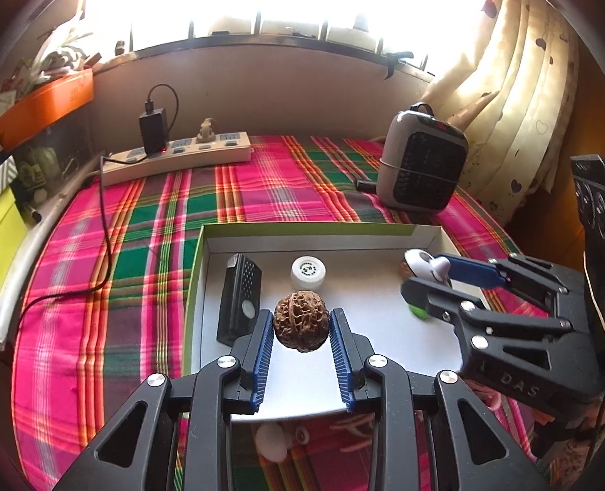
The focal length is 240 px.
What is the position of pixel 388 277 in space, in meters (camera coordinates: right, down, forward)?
(0.081, 0.030, 0.213)

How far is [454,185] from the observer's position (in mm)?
264

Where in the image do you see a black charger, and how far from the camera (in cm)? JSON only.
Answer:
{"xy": [154, 129], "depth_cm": 27.2}

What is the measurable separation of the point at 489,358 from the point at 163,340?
0.646 feet

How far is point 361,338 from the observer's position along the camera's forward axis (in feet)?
0.304

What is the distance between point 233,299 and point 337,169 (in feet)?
0.948

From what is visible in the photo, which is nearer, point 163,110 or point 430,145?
point 430,145

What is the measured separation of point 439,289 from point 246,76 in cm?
49.8

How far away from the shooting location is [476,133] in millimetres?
464

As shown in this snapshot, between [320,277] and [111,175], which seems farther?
[111,175]

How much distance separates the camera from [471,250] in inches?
10.67

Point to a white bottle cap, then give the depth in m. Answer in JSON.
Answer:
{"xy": [308, 272], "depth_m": 0.182}

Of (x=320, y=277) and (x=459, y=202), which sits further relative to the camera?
(x=459, y=202)

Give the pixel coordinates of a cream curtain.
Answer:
(524,90)

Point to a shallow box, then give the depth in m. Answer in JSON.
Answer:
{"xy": [320, 240], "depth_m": 0.214}

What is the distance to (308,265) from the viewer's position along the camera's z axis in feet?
0.611

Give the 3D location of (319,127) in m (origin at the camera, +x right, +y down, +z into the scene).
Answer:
(0.038, -0.271, 0.495)

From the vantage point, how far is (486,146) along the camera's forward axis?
0.526 m

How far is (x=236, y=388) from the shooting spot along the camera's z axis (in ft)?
0.219

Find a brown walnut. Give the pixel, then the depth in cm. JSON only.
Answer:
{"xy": [300, 321], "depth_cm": 10.7}

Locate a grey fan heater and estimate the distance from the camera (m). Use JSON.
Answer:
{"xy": [424, 160], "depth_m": 0.245}

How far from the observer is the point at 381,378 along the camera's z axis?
0.068 metres

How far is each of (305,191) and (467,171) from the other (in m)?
0.624
